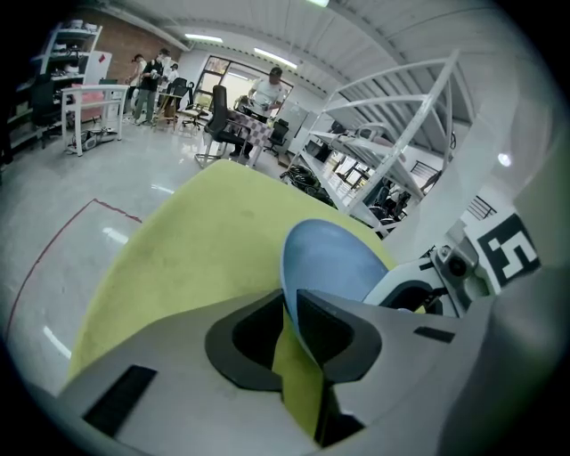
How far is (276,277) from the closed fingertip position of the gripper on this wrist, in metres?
0.05

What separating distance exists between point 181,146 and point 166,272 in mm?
2693

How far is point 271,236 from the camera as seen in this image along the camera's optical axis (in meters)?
0.20

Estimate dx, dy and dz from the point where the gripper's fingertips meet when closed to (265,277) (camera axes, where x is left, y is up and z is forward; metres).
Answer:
(0.033, -0.006, 0.037)

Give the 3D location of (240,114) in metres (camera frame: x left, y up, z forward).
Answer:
(0.652, 1.557, 1.492)

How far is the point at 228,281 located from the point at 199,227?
73 millimetres

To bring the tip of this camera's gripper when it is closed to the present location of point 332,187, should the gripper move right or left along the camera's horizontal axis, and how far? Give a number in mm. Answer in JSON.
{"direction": "right", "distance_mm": 371}

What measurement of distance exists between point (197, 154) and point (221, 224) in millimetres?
2166

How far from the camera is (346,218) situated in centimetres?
44.1

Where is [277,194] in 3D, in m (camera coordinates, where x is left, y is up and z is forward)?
(0.024, 0.072, 0.303)

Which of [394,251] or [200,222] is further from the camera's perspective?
[394,251]

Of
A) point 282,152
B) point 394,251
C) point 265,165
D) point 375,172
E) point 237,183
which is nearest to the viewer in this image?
point 237,183

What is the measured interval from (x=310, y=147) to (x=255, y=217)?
5.85m

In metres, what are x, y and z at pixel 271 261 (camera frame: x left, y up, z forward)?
(0.021, -0.045, 0.168)

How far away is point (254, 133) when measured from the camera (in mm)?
1661

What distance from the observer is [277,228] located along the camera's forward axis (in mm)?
219

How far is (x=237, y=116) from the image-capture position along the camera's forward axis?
4.940 feet

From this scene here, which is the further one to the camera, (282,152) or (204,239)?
(282,152)

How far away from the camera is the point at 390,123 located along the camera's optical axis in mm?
933

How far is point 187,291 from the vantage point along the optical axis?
92 millimetres

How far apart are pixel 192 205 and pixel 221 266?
0.10 meters

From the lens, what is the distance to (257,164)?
2.63 metres

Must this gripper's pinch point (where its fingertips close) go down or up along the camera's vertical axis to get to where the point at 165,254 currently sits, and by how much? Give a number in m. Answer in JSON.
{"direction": "up", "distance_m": 0.027}

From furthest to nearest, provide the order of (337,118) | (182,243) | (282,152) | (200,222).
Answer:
(282,152), (337,118), (200,222), (182,243)

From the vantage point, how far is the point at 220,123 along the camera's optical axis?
48.21 inches

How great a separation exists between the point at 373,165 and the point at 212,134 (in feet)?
6.02

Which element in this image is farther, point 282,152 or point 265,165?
point 282,152
